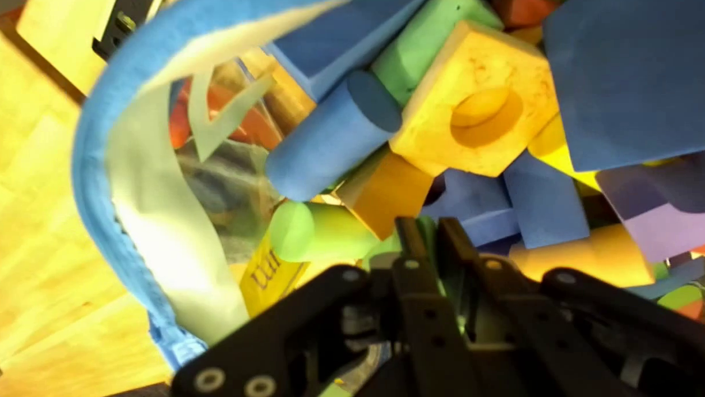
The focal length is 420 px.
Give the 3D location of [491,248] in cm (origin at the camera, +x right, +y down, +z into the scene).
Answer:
(9.5, 3.4, 29.0)

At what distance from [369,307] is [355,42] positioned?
0.141 metres

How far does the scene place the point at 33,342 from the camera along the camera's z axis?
1.132 metres

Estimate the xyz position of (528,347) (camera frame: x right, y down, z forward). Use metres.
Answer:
(0.037, 0.031, 0.088)

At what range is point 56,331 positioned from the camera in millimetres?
1038

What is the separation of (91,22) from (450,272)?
496 millimetres

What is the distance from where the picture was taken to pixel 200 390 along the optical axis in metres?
0.078

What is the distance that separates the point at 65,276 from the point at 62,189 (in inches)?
10.90

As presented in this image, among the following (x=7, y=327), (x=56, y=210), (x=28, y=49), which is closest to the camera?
(x=28, y=49)

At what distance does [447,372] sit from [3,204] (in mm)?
927

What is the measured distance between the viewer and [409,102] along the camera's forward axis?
23.2cm

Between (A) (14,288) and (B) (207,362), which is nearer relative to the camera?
(B) (207,362)

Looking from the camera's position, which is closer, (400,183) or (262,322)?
(262,322)

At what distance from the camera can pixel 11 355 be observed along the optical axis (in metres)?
1.249

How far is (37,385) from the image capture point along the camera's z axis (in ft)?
4.461

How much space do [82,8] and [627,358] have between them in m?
0.552

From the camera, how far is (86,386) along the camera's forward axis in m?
1.241

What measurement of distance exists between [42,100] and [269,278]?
497mm

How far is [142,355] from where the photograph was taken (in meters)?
0.990

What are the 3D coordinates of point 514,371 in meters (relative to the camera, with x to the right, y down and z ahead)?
(0.034, 0.036, 0.088)

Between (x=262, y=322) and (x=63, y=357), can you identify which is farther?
(x=63, y=357)

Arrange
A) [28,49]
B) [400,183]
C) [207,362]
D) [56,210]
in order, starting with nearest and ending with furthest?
1. [207,362]
2. [400,183]
3. [28,49]
4. [56,210]

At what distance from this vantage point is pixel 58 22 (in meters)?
0.476
